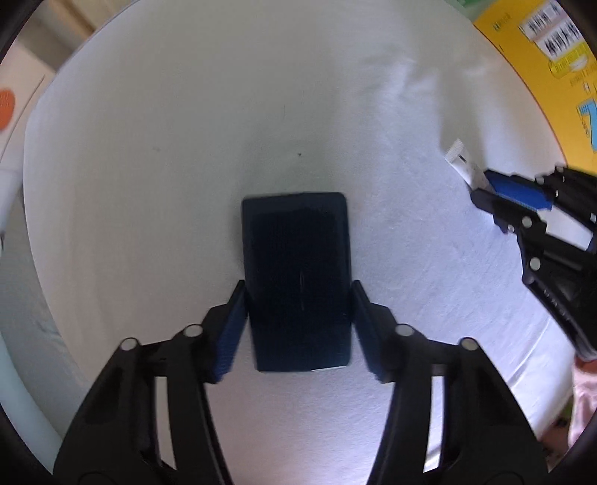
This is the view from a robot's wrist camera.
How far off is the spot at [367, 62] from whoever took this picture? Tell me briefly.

0.126 m from the camera.

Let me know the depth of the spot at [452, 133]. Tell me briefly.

Depth: 0.126 m.

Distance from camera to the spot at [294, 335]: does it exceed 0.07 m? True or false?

true

